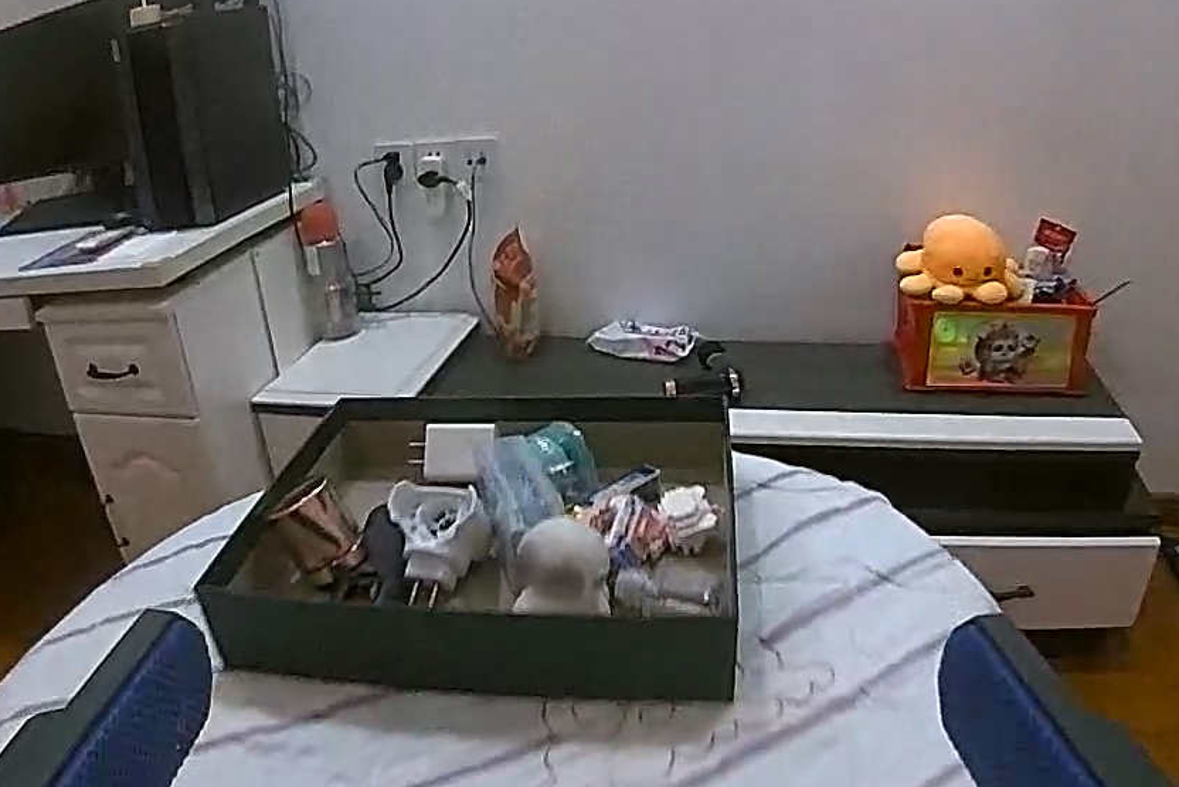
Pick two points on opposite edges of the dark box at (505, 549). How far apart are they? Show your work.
Physical size ≈ 29.9 cm
Opposite edges: (223, 549), (733, 549)
Apparent size = 733 - 223 = 510 px
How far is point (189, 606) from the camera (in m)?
0.489
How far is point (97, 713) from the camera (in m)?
0.084
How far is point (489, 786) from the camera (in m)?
0.363
